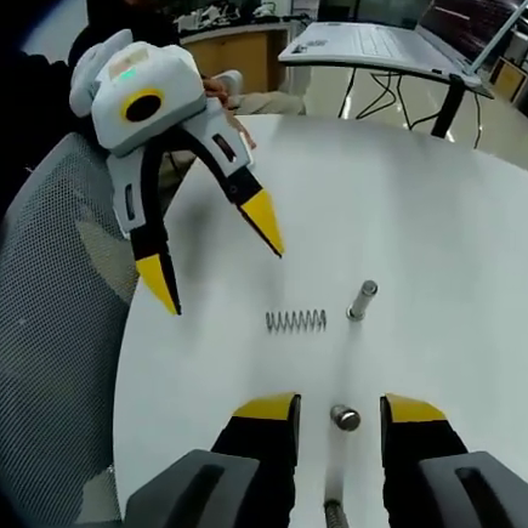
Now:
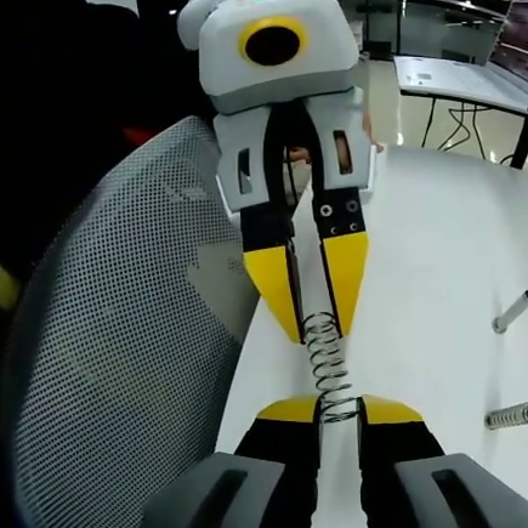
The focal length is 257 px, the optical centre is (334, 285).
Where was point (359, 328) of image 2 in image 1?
[212, 309]
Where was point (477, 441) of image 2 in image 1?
[324, 427]
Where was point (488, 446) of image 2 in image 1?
[337, 434]
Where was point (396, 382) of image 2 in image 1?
[240, 363]
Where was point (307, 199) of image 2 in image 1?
[192, 181]
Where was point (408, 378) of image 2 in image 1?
[252, 359]
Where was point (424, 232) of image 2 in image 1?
[293, 208]
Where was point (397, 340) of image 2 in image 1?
[244, 321]
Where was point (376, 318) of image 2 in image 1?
[228, 300]
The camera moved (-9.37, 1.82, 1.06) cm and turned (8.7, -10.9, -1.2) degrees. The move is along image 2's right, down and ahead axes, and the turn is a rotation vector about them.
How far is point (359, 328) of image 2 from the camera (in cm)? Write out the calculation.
Match in image 1: (212, 309)
Lens distortion: too large to triangulate
Estimated depth ≈ 22.3 cm
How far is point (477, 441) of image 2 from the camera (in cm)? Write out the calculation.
Match in image 1: (324, 427)
Lens distortion: too large to triangulate
Estimated depth ≈ 15.8 cm
